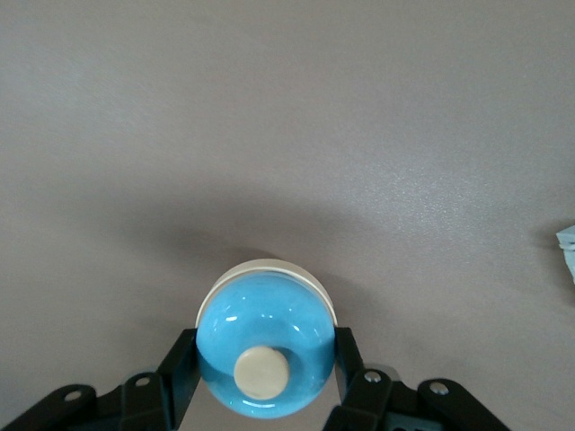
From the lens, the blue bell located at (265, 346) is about 4.9 in away.
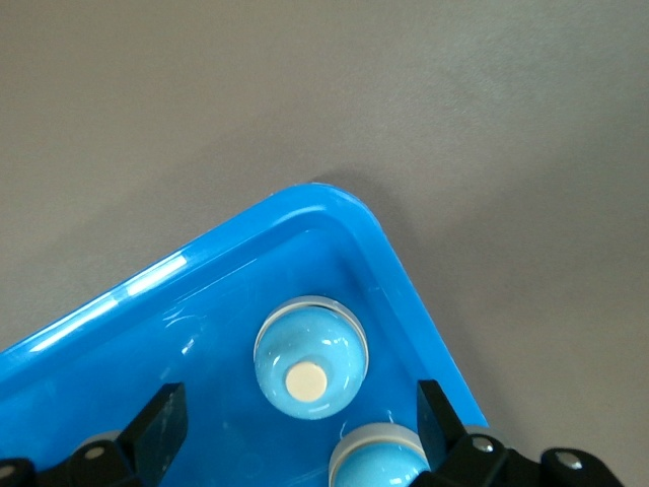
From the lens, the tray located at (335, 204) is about 7.2 in away.
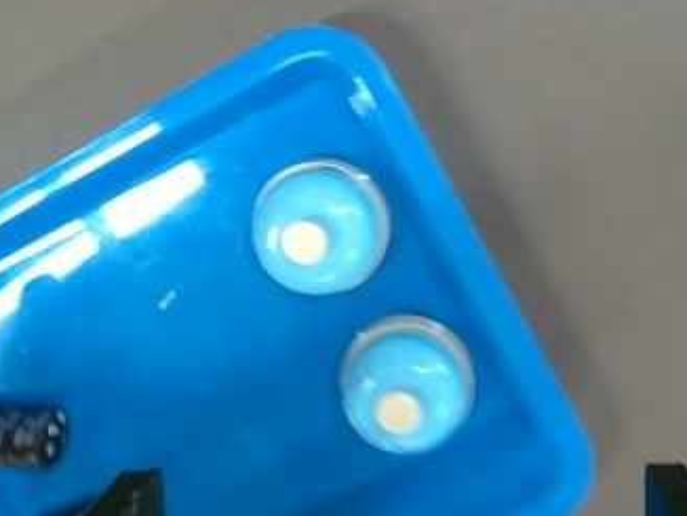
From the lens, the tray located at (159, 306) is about 17.0 in away.
